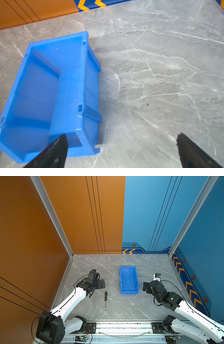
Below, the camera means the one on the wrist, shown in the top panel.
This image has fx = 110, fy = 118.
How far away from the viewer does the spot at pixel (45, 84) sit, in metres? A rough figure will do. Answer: 0.31 metres
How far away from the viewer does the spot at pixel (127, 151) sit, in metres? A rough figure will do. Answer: 0.25 metres
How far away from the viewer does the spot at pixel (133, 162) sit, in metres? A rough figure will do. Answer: 0.24 metres
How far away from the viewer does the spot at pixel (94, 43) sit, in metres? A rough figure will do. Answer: 0.40 metres
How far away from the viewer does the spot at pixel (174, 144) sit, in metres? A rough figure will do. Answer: 0.23 metres
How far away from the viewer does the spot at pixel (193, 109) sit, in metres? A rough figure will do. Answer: 0.24 metres
